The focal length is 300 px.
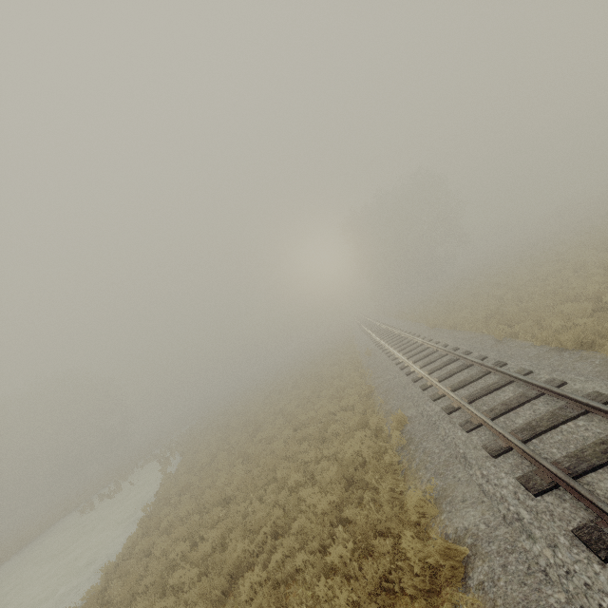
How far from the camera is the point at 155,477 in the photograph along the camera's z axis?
2541 cm

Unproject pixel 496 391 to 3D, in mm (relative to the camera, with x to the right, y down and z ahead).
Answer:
(5171, 2362, 8172)

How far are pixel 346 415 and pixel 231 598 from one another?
733 centimetres

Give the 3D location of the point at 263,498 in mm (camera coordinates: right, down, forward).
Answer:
(-1389, 6685, 10461)

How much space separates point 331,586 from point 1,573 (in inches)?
1221

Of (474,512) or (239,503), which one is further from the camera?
(239,503)

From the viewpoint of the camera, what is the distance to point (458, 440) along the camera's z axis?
7.10 meters

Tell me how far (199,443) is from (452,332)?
2230 centimetres

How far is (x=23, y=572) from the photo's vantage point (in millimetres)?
19766

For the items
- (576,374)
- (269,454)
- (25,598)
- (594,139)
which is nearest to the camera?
(576,374)

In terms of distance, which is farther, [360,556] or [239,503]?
[239,503]

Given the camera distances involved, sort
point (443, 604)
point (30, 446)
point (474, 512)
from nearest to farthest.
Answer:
1. point (443, 604)
2. point (474, 512)
3. point (30, 446)

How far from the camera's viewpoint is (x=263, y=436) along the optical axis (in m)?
16.6

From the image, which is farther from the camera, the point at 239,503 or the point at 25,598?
the point at 25,598

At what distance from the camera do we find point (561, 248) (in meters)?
22.8

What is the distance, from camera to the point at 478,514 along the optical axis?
512 centimetres

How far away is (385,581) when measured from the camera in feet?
17.6

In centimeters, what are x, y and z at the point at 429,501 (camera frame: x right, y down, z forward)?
(254, 398, 614)
